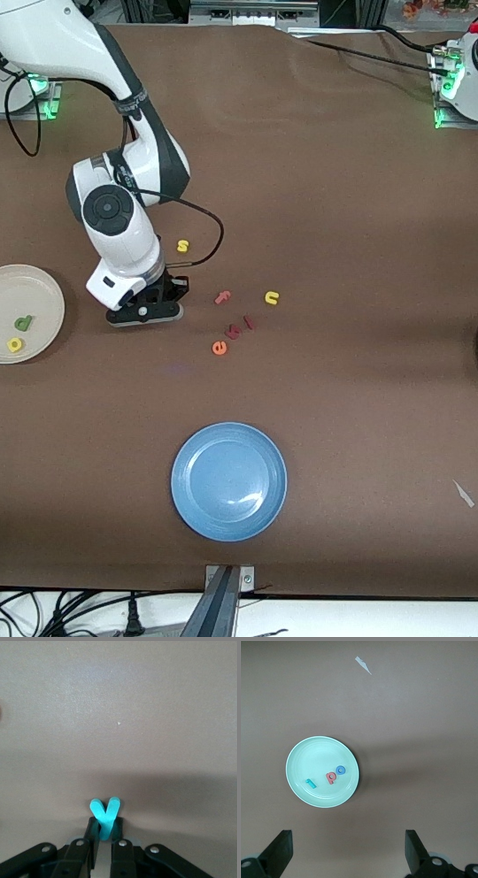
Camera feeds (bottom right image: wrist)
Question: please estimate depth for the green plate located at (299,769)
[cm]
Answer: around 53.2 centimeters

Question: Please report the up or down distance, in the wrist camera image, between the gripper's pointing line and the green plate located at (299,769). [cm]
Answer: 0.6 centimeters up

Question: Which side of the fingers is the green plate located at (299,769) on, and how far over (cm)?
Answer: 16.3 centimeters to the left

